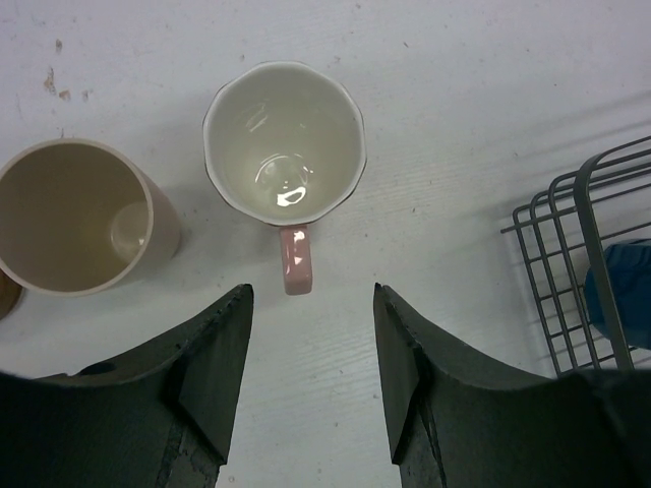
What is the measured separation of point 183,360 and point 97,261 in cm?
22.9

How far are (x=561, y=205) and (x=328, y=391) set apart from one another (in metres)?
0.248

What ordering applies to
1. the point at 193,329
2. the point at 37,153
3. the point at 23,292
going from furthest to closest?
the point at 23,292 → the point at 37,153 → the point at 193,329

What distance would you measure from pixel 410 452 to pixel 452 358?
29mm

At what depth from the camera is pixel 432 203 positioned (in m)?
0.320

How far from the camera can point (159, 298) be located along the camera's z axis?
11.50 inches

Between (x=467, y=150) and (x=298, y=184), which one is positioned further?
(x=467, y=150)

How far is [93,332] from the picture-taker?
0.286m

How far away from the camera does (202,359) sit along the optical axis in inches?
3.51

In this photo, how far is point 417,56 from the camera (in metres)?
0.324

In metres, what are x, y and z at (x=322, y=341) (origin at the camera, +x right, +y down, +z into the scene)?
(-0.007, 0.072, 0.305)

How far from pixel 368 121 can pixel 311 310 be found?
156 mm

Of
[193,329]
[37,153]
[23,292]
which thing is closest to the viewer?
[193,329]

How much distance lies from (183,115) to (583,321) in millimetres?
323

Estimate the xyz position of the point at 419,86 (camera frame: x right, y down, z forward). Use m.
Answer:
(0.072, -0.131, 0.323)

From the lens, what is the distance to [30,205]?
0.684 ft

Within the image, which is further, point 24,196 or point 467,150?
point 467,150

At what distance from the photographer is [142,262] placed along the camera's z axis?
0.668 feet

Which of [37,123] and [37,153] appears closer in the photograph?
[37,153]

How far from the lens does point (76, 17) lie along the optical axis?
11.62 inches

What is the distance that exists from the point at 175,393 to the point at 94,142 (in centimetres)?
16.6

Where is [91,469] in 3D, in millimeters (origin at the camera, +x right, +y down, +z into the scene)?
(-31, 29, 51)

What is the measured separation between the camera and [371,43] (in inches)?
12.60
